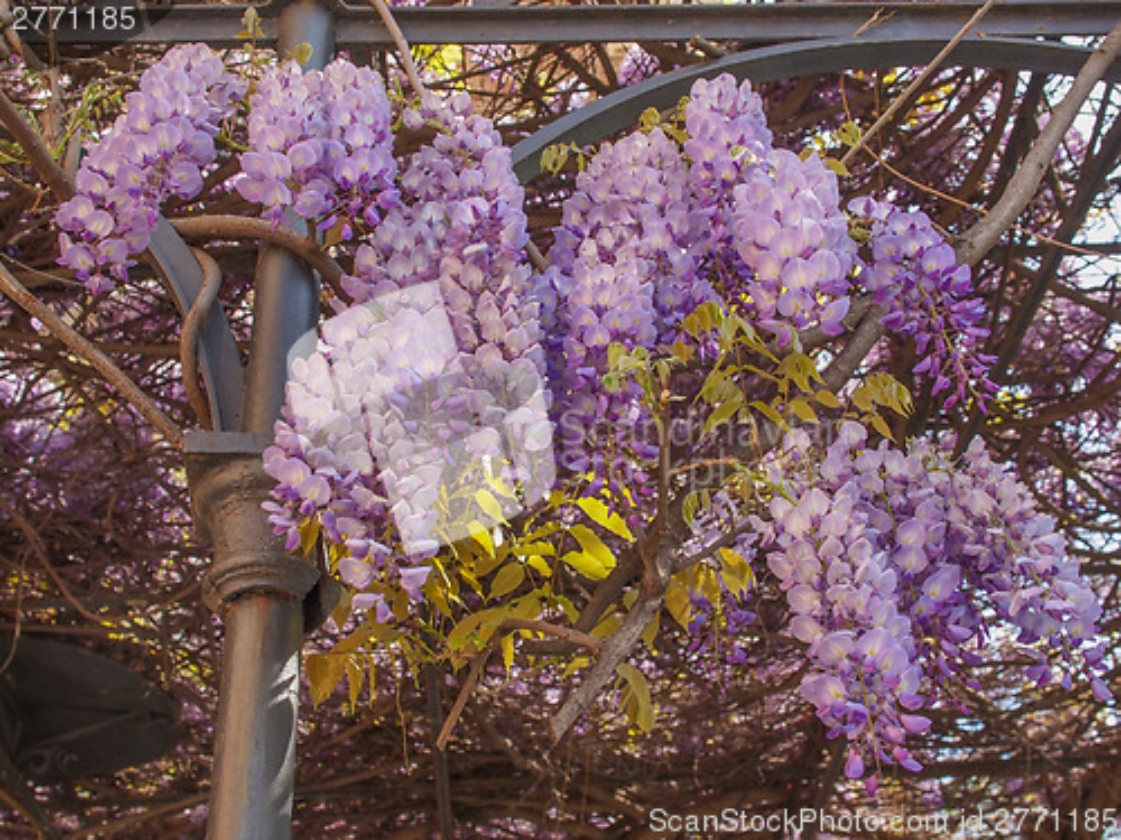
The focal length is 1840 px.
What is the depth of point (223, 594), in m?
1.333
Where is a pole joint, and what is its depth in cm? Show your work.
Pixel: (245, 527)
Endpoints: (198, 433), (308, 628)
Span in pixels = sqrt((308 - 198)^2 + (628 - 433)^2) = 224 px
True span ≈ 16.3 cm
Distance from the camera = focal length * true span / span in pixels = 1840 * 16.3 / 224 = 133.9 cm
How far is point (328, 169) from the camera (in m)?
1.342
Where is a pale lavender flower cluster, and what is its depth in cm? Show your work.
Pixel: (422, 372)
Endpoints: (364, 605), (480, 117)
Span in pixels = sqrt((480 - 364)^2 + (605 - 117)^2) = 502 px
True span ≈ 34.3 cm
Distance from the camera = focal length * true span / span in pixels = 1840 * 34.3 / 502 = 125.7 cm
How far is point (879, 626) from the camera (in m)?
1.200
